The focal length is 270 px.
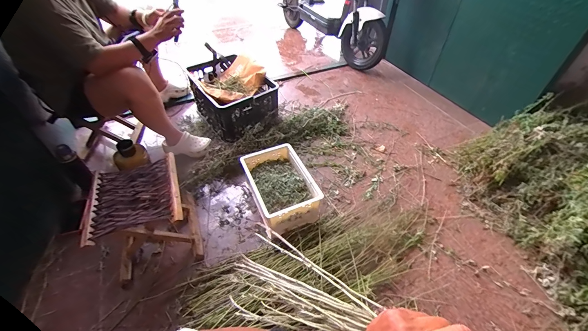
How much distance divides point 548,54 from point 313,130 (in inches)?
48.40

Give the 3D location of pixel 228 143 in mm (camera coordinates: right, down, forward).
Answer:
(-351, -116, 1458)

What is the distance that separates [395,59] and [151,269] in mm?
2397

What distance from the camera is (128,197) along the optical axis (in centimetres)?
93.3

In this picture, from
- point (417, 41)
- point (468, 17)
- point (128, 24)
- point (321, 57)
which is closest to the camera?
point (128, 24)

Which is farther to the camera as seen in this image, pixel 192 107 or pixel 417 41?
pixel 417 41

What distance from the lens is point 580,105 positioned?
1.43 metres

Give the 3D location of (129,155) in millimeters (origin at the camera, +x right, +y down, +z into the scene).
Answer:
(-729, -44, 1211)

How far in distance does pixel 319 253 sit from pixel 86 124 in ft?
5.16

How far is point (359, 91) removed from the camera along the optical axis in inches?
80.76

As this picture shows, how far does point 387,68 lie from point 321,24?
692 millimetres

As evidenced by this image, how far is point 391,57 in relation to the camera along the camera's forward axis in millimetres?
2426

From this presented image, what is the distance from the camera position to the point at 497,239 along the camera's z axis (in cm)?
115.5

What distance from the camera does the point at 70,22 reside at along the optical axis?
1110mm

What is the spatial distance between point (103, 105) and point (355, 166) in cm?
123.8

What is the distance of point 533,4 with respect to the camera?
1360 millimetres

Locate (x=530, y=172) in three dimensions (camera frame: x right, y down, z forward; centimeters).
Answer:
(106.9, 3.0, 123.6)

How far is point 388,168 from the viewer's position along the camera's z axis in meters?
1.45

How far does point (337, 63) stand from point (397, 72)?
51.1 cm

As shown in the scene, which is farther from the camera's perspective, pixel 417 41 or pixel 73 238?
pixel 417 41

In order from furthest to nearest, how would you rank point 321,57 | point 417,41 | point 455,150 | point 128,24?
point 321,57, point 417,41, point 455,150, point 128,24

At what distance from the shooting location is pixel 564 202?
111.0 cm

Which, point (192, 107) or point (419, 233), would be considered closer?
point (419, 233)
